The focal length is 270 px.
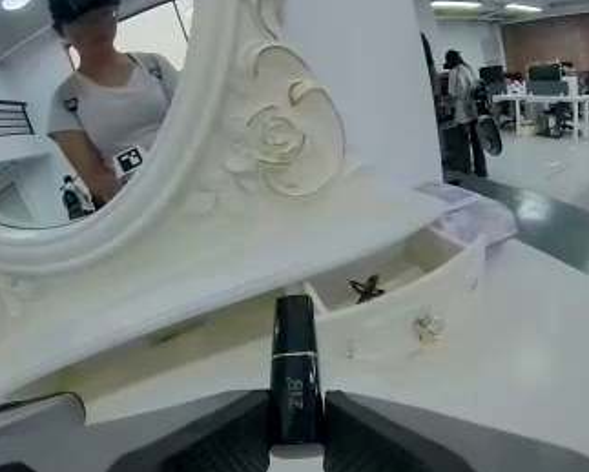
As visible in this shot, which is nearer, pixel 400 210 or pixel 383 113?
pixel 400 210

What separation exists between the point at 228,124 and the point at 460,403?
347mm

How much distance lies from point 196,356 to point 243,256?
139mm

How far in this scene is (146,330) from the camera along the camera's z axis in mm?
230

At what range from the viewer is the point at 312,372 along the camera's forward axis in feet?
0.359

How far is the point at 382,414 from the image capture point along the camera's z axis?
0.075 m

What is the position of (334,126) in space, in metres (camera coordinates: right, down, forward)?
(0.048, -0.133, 0.321)

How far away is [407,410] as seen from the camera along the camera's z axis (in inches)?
3.02

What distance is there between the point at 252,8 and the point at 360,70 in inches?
6.13

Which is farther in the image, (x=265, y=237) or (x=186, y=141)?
(x=265, y=237)

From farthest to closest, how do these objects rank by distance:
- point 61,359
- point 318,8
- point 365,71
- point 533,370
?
point 365,71 → point 318,8 → point 61,359 → point 533,370

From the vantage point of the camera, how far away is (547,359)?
165 mm

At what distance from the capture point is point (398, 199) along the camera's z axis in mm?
299

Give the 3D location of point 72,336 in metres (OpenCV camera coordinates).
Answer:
(-0.252, 0.108, 0.249)

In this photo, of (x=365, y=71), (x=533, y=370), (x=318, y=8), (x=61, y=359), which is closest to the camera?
(x=533, y=370)

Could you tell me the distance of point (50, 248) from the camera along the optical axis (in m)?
0.271

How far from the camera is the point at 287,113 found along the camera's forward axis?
305 millimetres

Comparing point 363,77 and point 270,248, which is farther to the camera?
point 363,77

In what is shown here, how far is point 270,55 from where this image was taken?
0.911ft

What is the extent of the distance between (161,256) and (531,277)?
1.431 ft

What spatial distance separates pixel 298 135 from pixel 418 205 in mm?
152

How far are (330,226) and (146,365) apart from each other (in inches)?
11.51

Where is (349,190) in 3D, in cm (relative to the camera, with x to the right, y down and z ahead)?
(7.1, -6.0, 35.2)
